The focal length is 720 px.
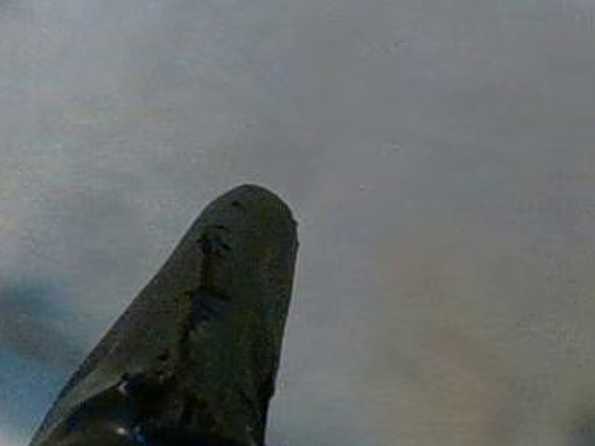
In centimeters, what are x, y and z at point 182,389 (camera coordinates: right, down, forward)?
(-1.0, 1.5, 6.8)

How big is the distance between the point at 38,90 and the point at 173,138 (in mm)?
40

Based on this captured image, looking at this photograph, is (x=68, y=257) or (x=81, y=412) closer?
(x=81, y=412)

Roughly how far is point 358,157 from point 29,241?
0.270 ft

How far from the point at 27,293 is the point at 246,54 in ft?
0.281

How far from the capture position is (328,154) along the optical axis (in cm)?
19.2

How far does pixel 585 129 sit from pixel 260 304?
0.150 m

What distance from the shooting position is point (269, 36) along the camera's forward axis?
0.214 metres

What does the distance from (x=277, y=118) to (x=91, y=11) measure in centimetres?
6.6

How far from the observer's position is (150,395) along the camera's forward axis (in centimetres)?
6.6

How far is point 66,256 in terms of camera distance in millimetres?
181

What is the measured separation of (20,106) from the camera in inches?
7.94

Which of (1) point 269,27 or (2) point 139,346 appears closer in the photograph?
(2) point 139,346

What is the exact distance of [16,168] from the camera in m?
0.193

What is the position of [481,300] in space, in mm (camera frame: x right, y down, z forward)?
(41, 17, 160)

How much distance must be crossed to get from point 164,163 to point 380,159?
56 mm

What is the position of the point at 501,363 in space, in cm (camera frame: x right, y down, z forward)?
(4.3, 2.9, 15.0)

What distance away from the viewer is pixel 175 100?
0.665 ft

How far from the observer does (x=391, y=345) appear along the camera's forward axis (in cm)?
15.8

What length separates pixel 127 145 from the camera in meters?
0.196

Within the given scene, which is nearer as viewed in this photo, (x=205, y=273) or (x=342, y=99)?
(x=205, y=273)
